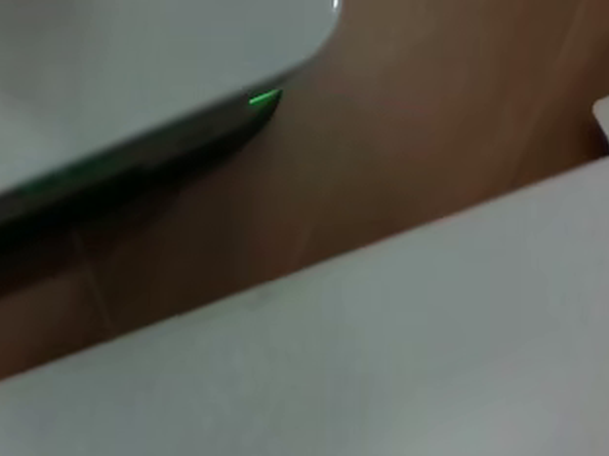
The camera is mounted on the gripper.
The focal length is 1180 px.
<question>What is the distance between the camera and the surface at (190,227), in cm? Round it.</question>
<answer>Close to 78 cm.</answer>
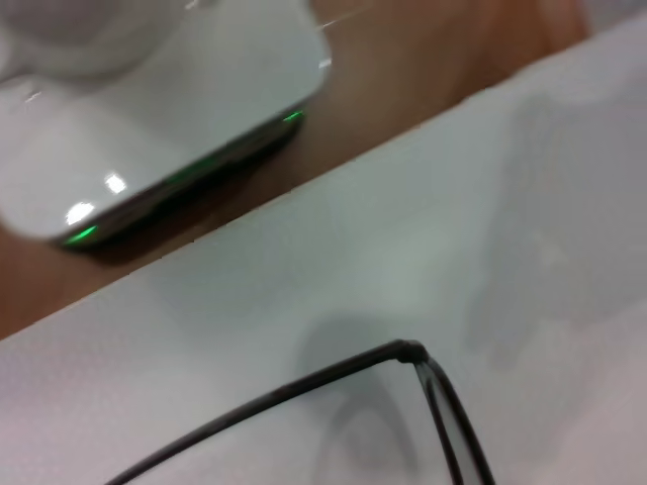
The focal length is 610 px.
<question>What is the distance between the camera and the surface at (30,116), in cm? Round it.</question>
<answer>Close to 55 cm.</answer>
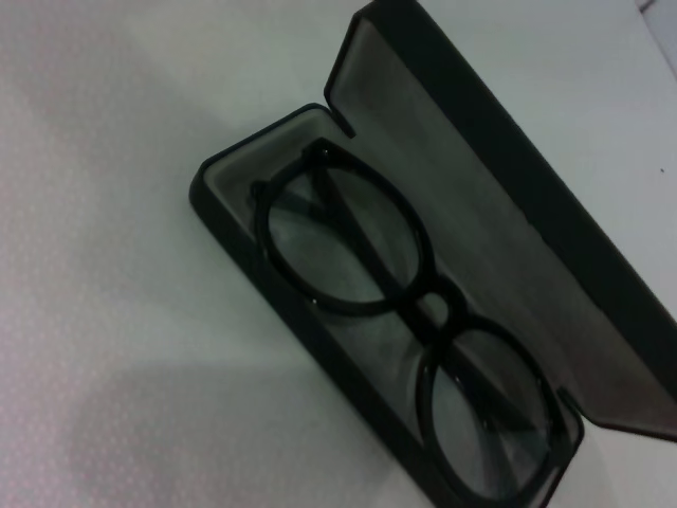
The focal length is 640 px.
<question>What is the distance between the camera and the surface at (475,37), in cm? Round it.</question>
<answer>Close to 31 cm.</answer>
